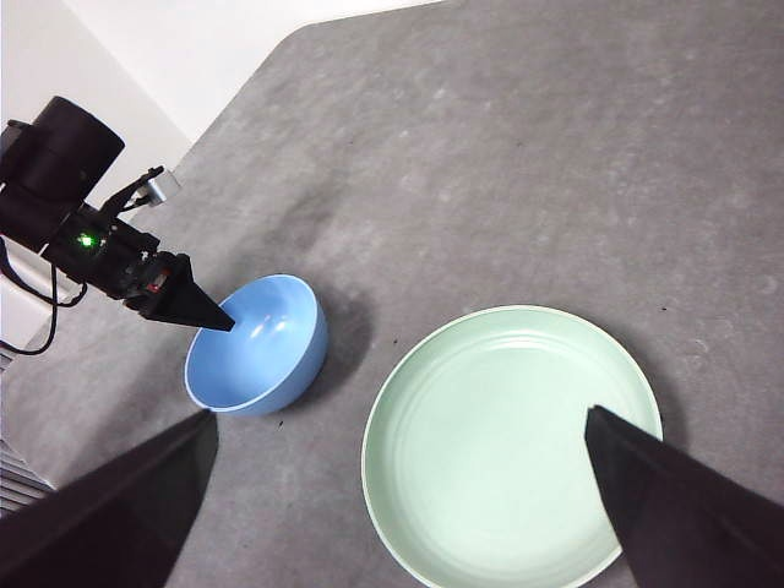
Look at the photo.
Cam-frame TCP up/down to face the green plate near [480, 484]	down
estimated depth of the green plate (inches)	14
L/R offset from the gripper to the blue bowl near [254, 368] (inches; use signs: + is left)	5
the green plate lateral side vs the fingertips	right
tool tip to the blue bowl along axis (inches)	14
